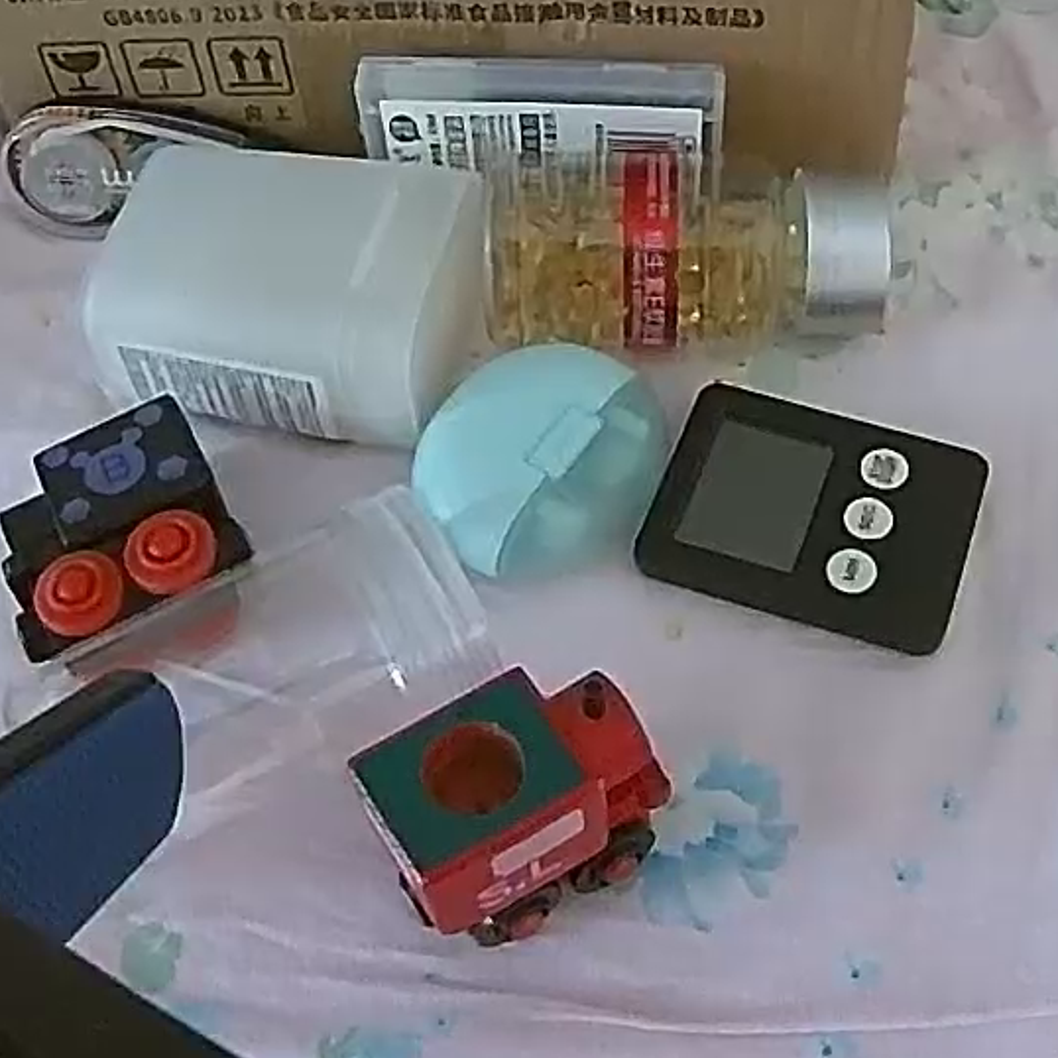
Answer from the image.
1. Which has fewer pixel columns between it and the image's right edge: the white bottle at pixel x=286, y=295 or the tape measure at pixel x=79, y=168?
the white bottle
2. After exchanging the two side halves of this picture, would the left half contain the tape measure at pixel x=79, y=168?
no
